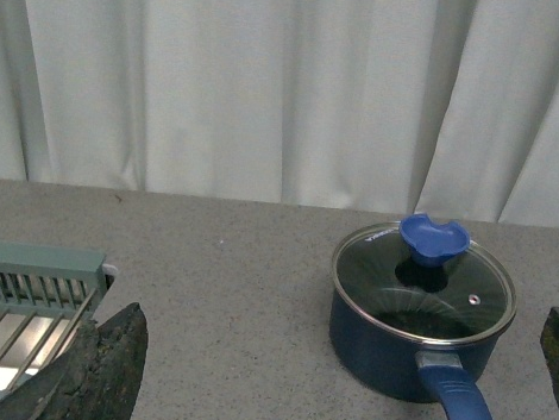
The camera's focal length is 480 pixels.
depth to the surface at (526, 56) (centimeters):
58.0
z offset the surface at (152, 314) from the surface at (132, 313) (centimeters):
41.1
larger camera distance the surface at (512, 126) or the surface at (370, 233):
surface at (512, 126)
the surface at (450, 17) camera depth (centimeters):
57.6
